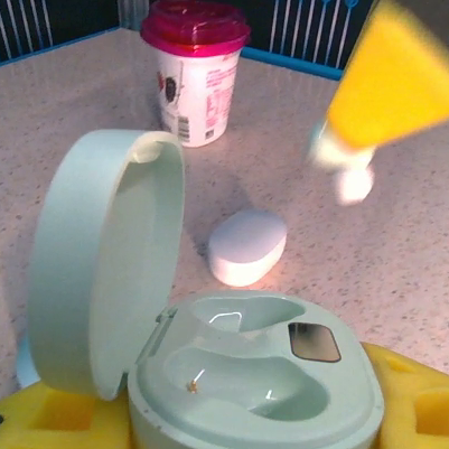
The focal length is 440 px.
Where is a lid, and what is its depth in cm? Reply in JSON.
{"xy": [94, 265], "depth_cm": 4.8}
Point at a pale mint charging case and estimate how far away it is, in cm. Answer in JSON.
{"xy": [241, 408], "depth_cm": 5.6}
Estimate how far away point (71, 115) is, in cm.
44.2
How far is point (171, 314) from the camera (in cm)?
8.4
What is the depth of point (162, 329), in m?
0.08
